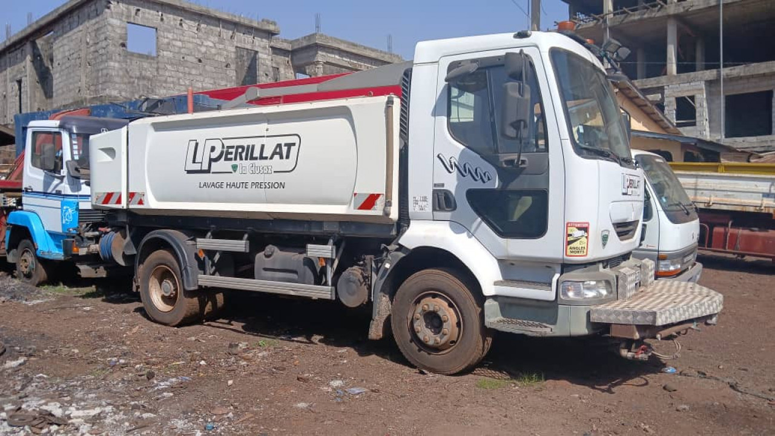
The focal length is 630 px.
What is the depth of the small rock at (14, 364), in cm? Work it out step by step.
Endpoints: (0, 366), (26, 360)
True size ≈ 25.5 cm
Size in pixels = √((26 − 0)² + (366 − 360)²) = 27 px
Distance = focal length × true size / size in pixels = 630 × 25.5 / 27 = 595.0 cm
